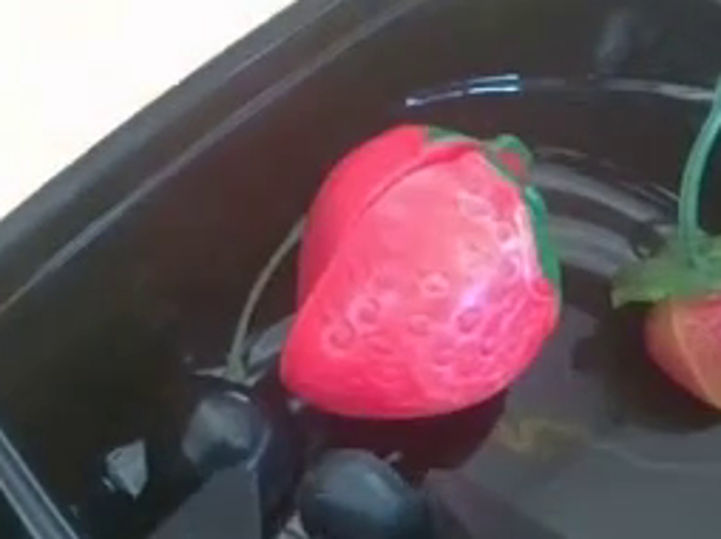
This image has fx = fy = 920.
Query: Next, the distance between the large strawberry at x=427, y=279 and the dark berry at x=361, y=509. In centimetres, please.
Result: 3 cm.
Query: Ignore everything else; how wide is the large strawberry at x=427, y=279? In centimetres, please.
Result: 4 cm.
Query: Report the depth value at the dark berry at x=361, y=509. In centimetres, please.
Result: 13 cm.
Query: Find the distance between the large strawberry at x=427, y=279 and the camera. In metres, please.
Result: 0.13 m.
